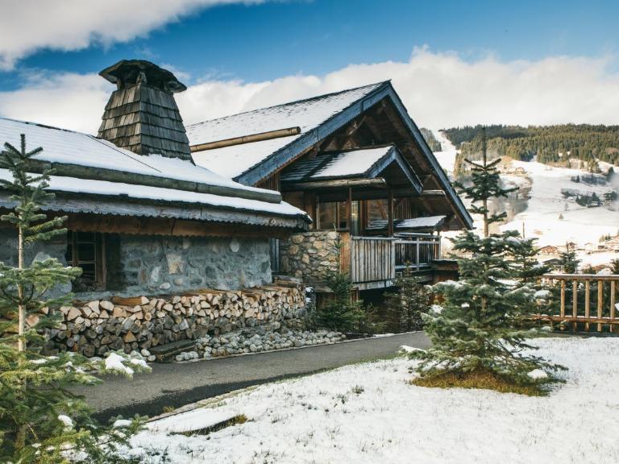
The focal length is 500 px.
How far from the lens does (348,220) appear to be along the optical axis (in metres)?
13.0

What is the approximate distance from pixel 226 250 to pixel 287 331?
6.88 feet

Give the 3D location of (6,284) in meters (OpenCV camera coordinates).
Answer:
(-1.61, 0.28, 2.57)

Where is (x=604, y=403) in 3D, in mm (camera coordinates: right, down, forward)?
(2782, 1622, 4880)

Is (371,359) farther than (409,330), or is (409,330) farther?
(409,330)

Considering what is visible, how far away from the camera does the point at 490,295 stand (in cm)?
528

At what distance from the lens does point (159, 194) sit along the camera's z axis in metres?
7.62

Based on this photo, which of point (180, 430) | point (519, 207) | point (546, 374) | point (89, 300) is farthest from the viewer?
point (519, 207)

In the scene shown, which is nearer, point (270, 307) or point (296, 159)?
point (270, 307)

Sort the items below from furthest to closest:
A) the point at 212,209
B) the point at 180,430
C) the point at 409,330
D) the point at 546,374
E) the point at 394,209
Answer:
1. the point at 394,209
2. the point at 409,330
3. the point at 212,209
4. the point at 546,374
5. the point at 180,430

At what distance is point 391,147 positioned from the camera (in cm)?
1329

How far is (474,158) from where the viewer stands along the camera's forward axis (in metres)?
54.5

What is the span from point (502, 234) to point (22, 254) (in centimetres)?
455

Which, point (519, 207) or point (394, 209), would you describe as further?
point (519, 207)

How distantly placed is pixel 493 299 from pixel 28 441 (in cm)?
438

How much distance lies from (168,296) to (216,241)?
1.67 metres

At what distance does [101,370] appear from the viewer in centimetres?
259

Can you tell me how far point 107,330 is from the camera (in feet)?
22.7

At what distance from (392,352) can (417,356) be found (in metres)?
2.90

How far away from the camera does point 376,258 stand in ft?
44.6

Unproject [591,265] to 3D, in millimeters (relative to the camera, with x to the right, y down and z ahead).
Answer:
(12435, 1480, 22783)

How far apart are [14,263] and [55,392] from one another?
439cm

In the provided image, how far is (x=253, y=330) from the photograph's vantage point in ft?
30.5
